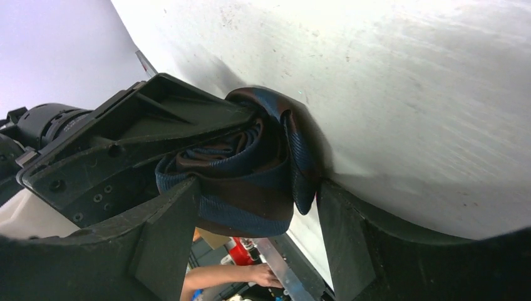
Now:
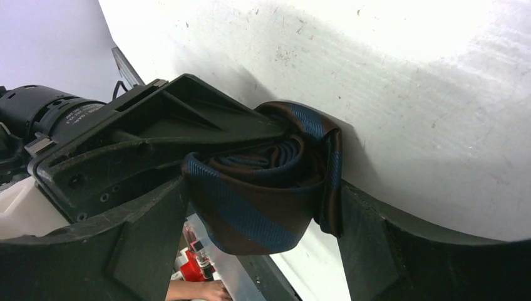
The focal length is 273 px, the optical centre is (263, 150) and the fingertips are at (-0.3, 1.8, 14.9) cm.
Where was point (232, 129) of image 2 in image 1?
[200, 121]
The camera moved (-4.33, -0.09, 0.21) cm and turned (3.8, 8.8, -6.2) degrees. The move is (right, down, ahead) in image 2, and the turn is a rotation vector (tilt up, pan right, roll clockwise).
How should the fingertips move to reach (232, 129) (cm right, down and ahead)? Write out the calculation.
Match in image 1: (200, 121)
Lens distortion: small
Corrected for the turn = (200, 121) rotated by (-3.8, -8.8, 6.2) degrees = (157, 129)
Shift in x = 157 - 232 = -75 px
Pixels from centre = 157 - 263 = -106 px
Depth = (focal length * move right - pixels from centre * move ahead) / shift = (273 * (-4.33) - (-106) * 0.21) / (-75) = (-1182.09 - (-22.26)) / (-75) = -1159.83 / (-75) = 15.5 cm
Right of the camera = (x - centre x) * depth / focal length = (232 - 263) * 15.5 / 273 = -1.8 cm
Down from the camera = (y - centre y) * depth / focal length = (129 - 150) * 15.5 / 273 = -1.2 cm
Offset = (right, down, depth) - fingertips = (-1.8, -1.2, 15.5) - (-0.3, 1.8, 14.9) = (-1.5, -3.0, 0.6) cm
Between the fingers? no
